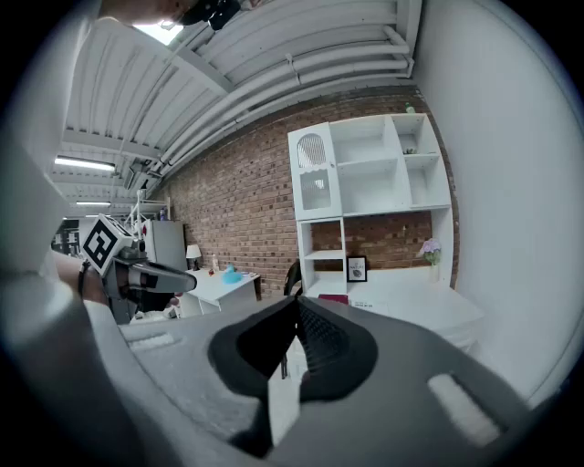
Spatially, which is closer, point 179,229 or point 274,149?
point 274,149

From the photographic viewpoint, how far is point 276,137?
1.27 meters

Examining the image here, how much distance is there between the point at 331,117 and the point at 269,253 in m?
1.45

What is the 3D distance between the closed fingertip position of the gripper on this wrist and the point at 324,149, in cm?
92.5

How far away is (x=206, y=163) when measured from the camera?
1.71 meters

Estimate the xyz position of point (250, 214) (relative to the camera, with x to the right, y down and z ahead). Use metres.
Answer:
(-0.464, -0.166, 1.425)

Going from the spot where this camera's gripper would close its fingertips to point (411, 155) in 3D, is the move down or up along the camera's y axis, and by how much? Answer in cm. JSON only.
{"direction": "up", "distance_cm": 49.4}

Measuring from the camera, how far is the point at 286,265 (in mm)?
1292

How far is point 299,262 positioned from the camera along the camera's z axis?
3.173 feet

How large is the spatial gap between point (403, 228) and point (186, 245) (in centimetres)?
284.6

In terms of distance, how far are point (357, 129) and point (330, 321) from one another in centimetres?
116.5

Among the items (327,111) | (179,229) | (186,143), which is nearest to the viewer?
(327,111)

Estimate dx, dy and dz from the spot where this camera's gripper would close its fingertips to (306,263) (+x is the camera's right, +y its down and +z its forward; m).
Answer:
(0.089, 0.173, 0.831)

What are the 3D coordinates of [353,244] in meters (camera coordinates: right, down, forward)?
(0.476, 0.117, 1.061)

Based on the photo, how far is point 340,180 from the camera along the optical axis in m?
1.01

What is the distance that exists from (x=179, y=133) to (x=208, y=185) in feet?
3.13

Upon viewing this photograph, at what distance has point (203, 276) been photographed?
4.611 feet

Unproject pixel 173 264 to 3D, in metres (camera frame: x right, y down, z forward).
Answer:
(-1.809, 0.520, 1.665)

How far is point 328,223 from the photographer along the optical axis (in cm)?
112.7

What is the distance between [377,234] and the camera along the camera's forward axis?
989 mm

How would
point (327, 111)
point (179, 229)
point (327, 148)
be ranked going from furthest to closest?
1. point (179, 229)
2. point (327, 111)
3. point (327, 148)

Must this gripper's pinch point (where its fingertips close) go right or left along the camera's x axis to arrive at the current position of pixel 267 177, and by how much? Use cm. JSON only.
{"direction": "left", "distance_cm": 25.8}

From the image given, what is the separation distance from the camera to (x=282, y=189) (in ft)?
4.17

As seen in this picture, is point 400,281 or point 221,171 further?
point 221,171

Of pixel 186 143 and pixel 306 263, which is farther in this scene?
pixel 186 143

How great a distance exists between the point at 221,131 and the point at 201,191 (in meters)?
0.87

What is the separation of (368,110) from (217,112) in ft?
4.90
